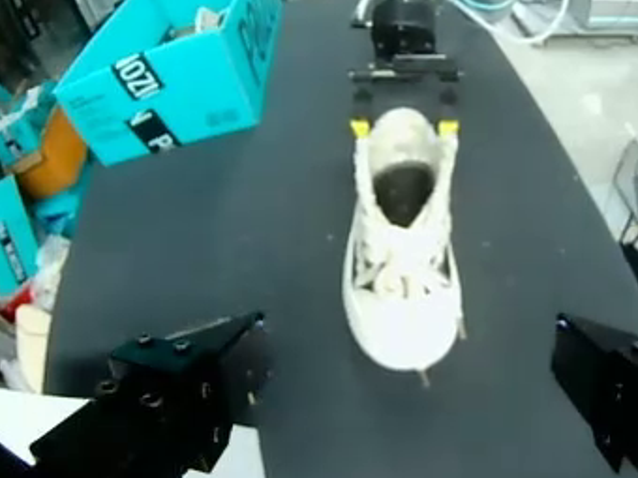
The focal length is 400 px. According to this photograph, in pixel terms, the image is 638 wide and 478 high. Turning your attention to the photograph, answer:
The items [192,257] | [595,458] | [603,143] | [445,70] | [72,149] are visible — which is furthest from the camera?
[72,149]

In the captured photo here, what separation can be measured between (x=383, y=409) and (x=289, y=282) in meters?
0.153

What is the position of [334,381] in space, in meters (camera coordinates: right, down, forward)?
(0.009, 0.124, 0.330)

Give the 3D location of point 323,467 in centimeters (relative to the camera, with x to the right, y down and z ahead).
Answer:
(-0.6, 19.1, 29.3)

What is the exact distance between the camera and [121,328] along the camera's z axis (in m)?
0.412

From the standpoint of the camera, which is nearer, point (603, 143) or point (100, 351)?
point (100, 351)

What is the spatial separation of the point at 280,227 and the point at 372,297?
0.162 metres

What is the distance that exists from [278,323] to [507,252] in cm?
22.8

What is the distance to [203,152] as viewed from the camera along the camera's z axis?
52.8cm

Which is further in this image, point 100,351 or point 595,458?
point 100,351

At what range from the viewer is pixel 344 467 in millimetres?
289

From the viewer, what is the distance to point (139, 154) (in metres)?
0.559

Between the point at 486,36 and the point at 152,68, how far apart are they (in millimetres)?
509

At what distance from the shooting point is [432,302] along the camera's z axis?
0.288 m

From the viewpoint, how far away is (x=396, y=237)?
0.290 meters

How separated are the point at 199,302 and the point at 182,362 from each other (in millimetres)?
342

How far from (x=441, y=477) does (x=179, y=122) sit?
51.0 centimetres

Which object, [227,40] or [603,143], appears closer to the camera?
[227,40]

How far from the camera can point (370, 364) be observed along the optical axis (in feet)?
1.083

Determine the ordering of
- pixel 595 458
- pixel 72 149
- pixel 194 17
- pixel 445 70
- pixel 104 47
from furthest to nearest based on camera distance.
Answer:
1. pixel 72 149
2. pixel 194 17
3. pixel 104 47
4. pixel 445 70
5. pixel 595 458

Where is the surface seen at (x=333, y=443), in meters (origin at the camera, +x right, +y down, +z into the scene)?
(0.003, 0.172, 0.303)

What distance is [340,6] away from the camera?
0.684 metres

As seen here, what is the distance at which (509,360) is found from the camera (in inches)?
11.72
